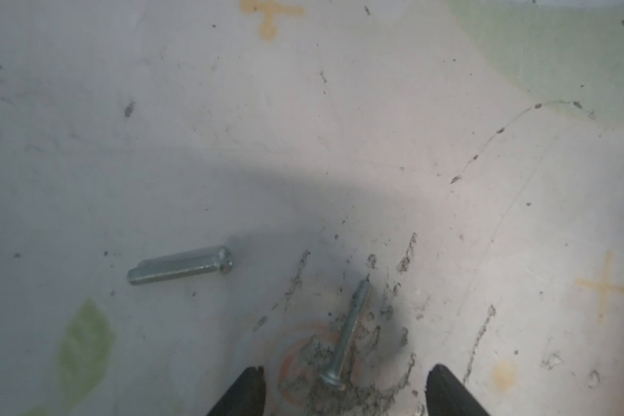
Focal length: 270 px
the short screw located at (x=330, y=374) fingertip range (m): 0.012
